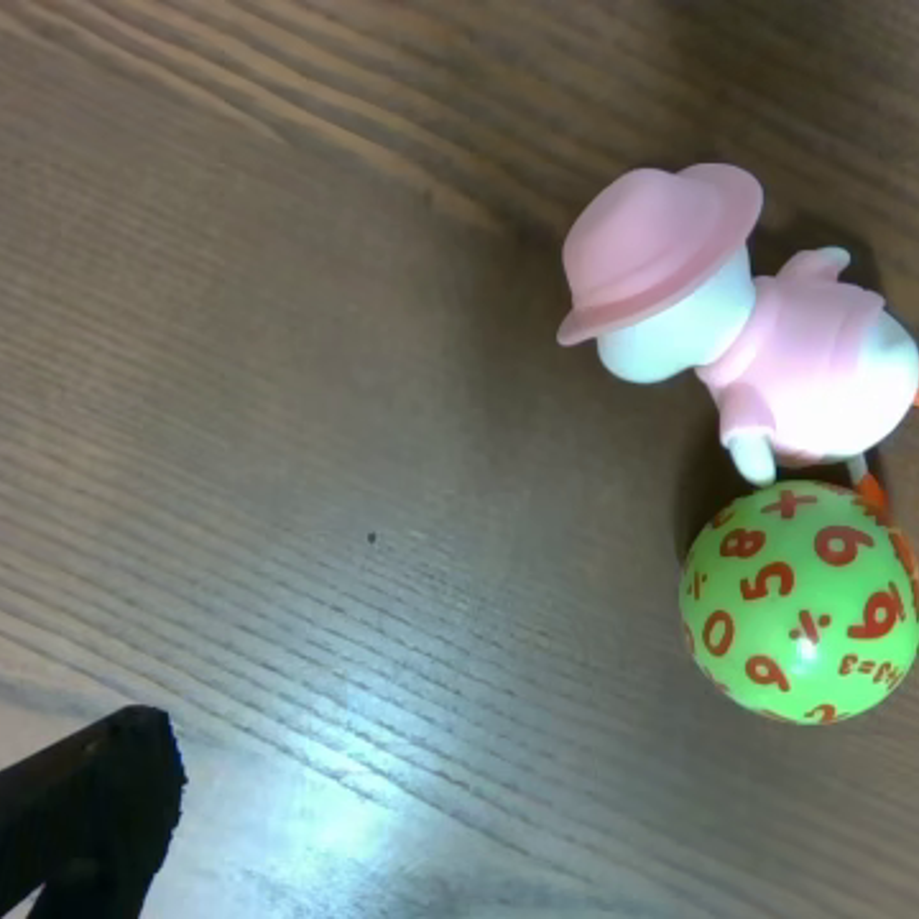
From the camera's view, if a tape measure were pulled out from the gripper to reach the pink toy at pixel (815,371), which way would it extend, left or right? Answer in JSON.
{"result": "right"}
To spot the pink toy near the beginning of an edge-to-edge sweep of the photo, should the sweep begin at the right or left edge? Answer in JSON.
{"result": "right"}
